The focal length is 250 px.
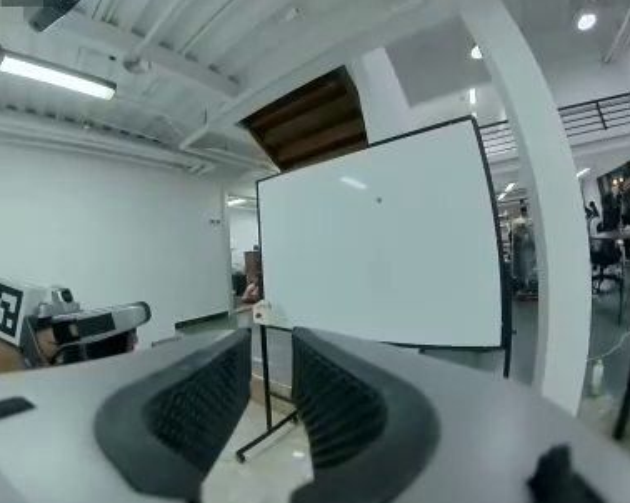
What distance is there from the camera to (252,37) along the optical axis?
1406mm

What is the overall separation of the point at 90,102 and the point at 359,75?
2573 mm

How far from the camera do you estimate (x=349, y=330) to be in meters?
1.165

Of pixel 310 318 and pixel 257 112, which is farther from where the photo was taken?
pixel 257 112

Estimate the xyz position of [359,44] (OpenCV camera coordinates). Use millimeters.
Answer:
(357, -1380, 1371)

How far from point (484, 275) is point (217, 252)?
11.316 feet

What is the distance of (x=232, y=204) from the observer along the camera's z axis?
3.868 metres

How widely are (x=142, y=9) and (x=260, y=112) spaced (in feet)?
4.615

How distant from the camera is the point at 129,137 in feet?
7.498

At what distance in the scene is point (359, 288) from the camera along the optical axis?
3.708 feet

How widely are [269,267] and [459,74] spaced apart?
104.88 inches

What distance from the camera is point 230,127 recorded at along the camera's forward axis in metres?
2.284

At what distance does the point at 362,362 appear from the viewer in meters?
0.085

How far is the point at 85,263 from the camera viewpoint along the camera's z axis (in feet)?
6.784

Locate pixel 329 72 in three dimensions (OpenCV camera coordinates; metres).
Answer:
(0.164, -1.448, 1.753)

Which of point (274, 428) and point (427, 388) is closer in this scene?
point (427, 388)

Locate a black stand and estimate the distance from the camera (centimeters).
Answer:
(267, 385), 146.5 centimeters

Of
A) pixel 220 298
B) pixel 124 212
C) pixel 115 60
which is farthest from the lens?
pixel 220 298

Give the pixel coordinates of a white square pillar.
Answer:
[550, 202]
